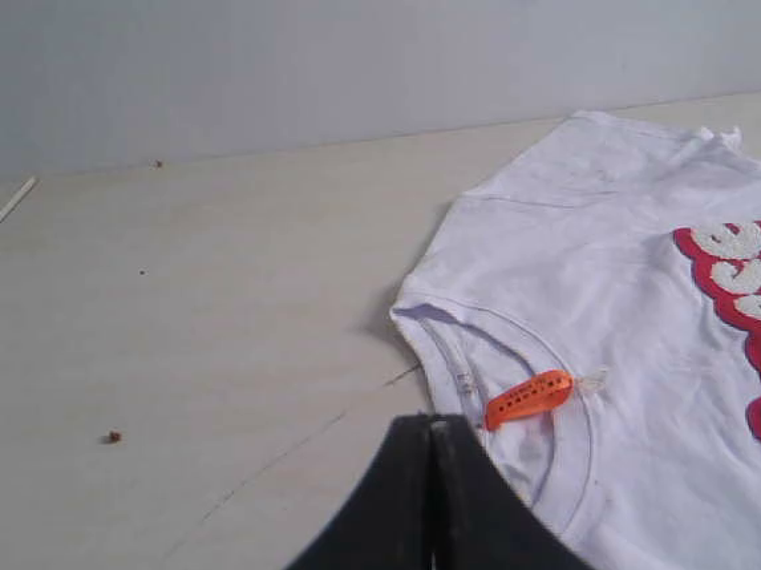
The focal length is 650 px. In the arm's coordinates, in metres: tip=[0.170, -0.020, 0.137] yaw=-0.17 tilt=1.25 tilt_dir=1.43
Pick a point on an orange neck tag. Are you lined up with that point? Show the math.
Orange neck tag: pixel (527, 397)
Going straight down, the gripper lands: below the picture
Gap right in the picture ≈ 0.041 m
Gap up in the picture ≈ 0.157 m
Picture right, in the arm's axes = (cos(yaw), sin(yaw)) = (cos(-0.17), sin(-0.17)) = (0.986, -0.169)
Picture up, in the arm's axes = (-sin(yaw), cos(yaw)) = (0.169, 0.986)
Move = gap right × picture right + gap up × picture up = 0.041 × (0.986, -0.169) + 0.157 × (0.169, 0.986) = (0.067, 0.148) m
Target = tip + move = (0.170, -0.020) + (0.067, 0.148) = (0.237, 0.128) m
Length of the move = √(0.067² + 0.148²) = 0.162 m
Lined up (within 0.02 m)? 0.162 ≥ 0.02, so no
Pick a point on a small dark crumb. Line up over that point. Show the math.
Small dark crumb: pixel (112, 435)
Going straight down, the gripper lands: below the picture
Gap right in the picture ≈ -0.188 m
Gap up in the picture ≈ 0.160 m
Picture right, in the arm's axes = (cos(yaw), sin(yaw)) = (cos(-0.17), sin(-0.17)) = (0.986, -0.169)
Picture up, in the arm's axes = (-sin(yaw), cos(yaw)) = (0.169, 0.986)
Move = gap right × picture right + gap up × picture up = -0.188 × (0.986, -0.169) + 0.160 × (0.169, 0.986) = (-0.158, 0.190) m
Target = tip + move = (0.170, -0.020) + (-0.158, 0.190) = (0.012, 0.170) m
Length of the move = √((-0.158)² + 0.190²) = 0.247 m
Lined up to begin with (within 0.02 m)? 0.247 ≥ 0.02, so no
